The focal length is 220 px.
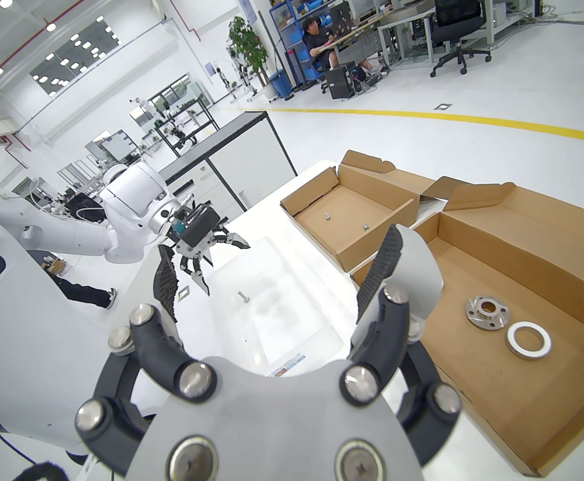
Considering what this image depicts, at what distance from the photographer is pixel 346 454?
0.04m

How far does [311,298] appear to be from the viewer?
488 mm

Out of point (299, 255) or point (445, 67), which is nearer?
point (299, 255)

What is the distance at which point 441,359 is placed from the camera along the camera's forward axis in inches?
12.02

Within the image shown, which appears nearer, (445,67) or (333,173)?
(333,173)

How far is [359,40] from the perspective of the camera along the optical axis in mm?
3371

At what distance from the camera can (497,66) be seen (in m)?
2.05

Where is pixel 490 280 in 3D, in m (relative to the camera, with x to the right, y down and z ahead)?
(0.357, 0.085, 0.341)

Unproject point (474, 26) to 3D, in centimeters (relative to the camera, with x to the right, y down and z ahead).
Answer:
(222.7, -232.0, 213.2)

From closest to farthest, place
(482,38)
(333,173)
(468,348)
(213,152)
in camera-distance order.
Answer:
(468,348) < (333,173) < (213,152) < (482,38)

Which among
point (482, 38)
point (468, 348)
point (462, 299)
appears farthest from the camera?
point (482, 38)

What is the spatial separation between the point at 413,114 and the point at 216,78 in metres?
4.67

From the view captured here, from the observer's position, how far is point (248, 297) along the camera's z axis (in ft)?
1.89

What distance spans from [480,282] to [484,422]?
0.21m

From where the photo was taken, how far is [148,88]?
475.3cm

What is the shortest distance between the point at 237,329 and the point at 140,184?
14.88 inches

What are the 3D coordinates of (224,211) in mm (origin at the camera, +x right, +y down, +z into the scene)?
(-324, -113, 1257)

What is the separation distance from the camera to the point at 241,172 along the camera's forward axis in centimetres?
116.5

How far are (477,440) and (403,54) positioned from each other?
4.93 m

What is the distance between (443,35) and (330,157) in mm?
2057

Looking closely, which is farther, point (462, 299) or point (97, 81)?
point (97, 81)

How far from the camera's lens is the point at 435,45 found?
2976 mm

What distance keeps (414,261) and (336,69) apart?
4.10 meters
